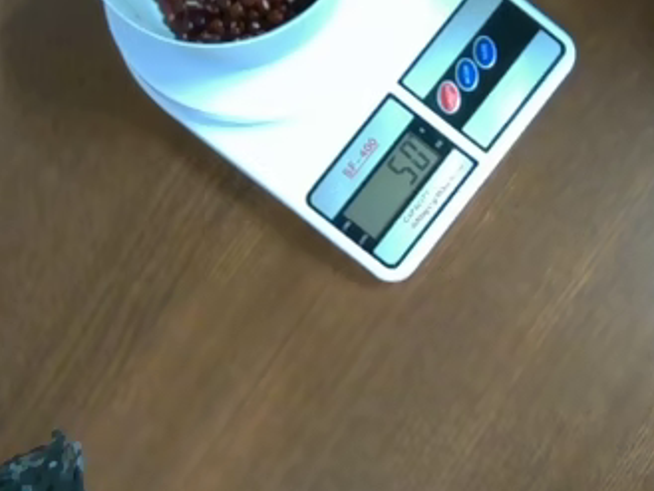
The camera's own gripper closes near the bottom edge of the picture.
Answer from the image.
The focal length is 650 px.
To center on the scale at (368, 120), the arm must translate left.
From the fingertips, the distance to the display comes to 235mm.
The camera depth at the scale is 314mm.
